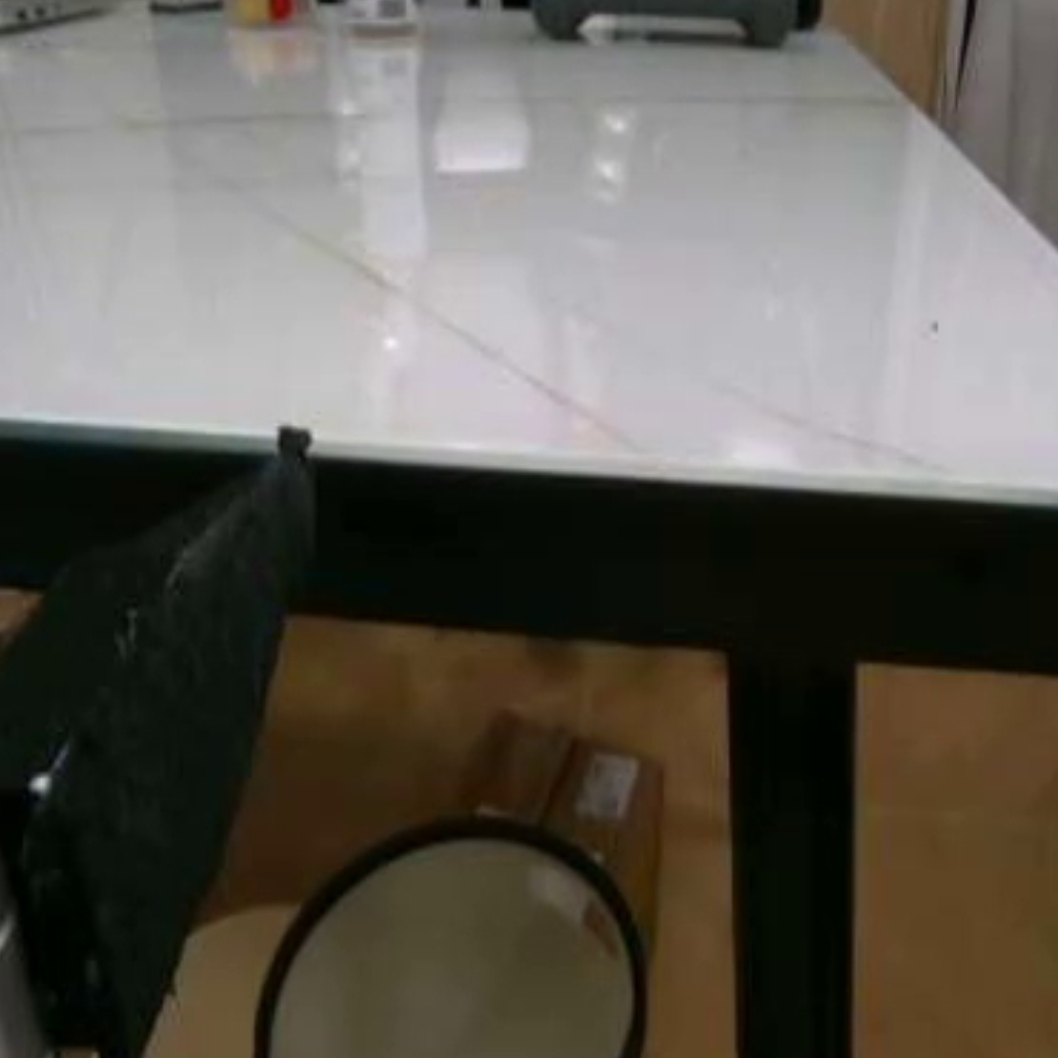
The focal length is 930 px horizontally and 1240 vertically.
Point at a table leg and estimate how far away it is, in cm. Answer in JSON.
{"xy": [793, 713], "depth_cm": 30.7}
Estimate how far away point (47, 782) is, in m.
0.067
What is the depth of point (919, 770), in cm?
131.3
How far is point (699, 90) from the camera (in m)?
0.583
